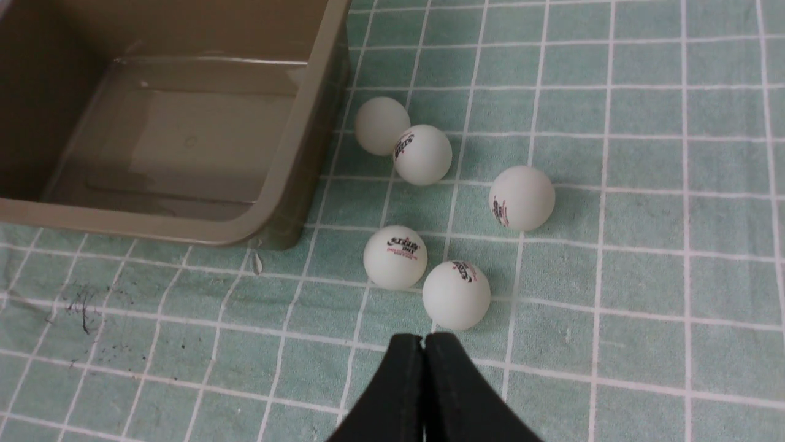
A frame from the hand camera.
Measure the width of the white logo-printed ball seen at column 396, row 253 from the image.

4.0 cm

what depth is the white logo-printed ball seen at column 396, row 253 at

33.5 cm

